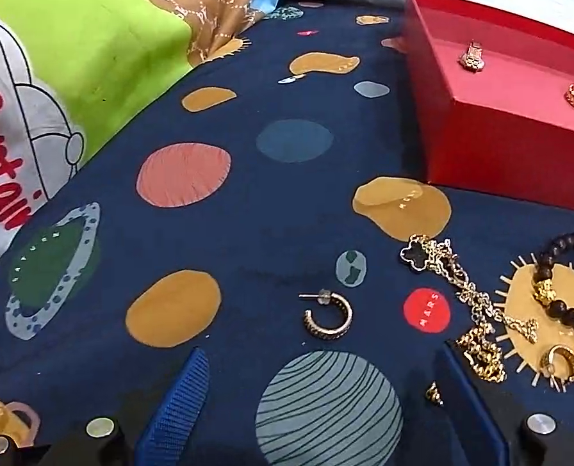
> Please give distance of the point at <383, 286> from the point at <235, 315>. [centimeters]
5.8 centimeters
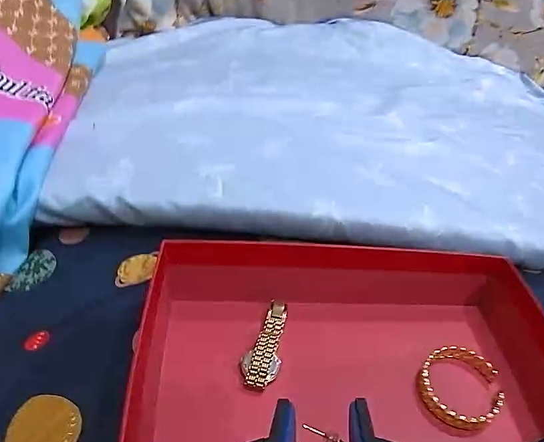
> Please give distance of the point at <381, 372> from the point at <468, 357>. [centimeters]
6.4 centimeters
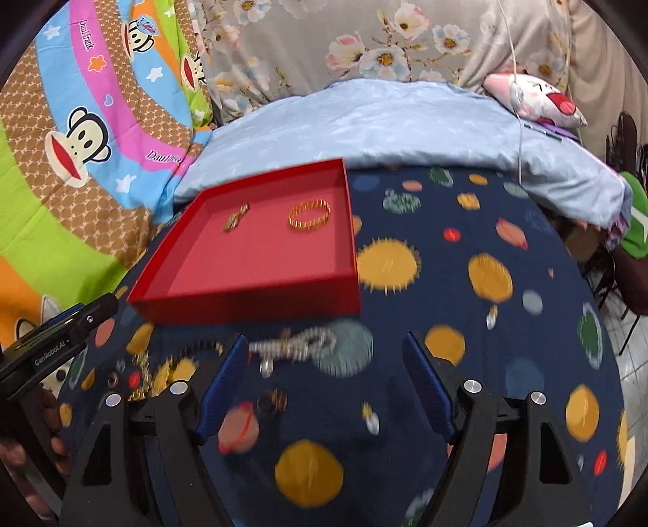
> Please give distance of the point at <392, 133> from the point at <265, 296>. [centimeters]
43.5 centimeters
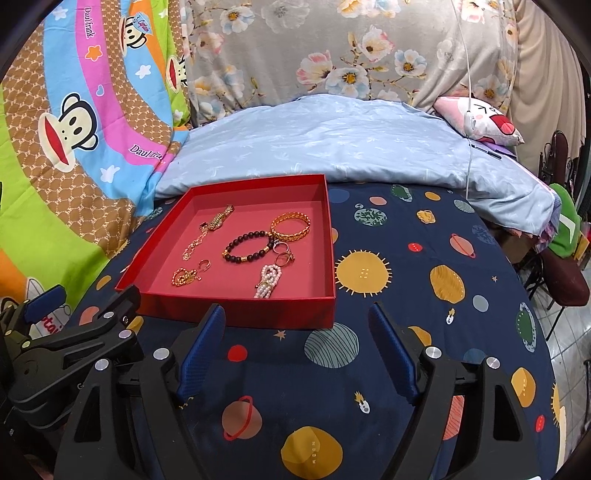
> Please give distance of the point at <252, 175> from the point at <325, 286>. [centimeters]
28.2 centimeters
